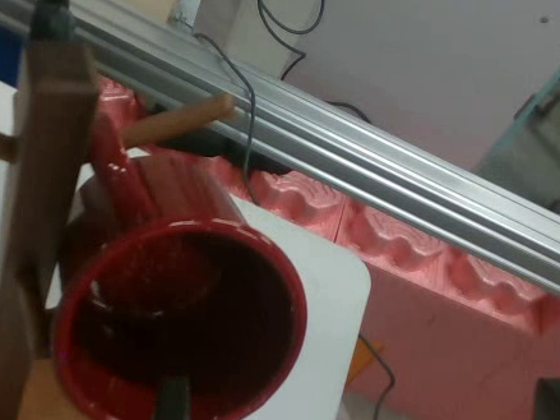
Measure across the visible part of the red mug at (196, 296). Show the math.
Actual size ≈ 9.9 cm
Edge pixels: (61, 260), (304, 325)
Size in the image = sqrt((304 - 61)^2 + (325 - 260)^2) = 252 px
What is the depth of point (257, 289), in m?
0.334
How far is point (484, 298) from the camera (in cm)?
102.9
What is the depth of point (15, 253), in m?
0.311
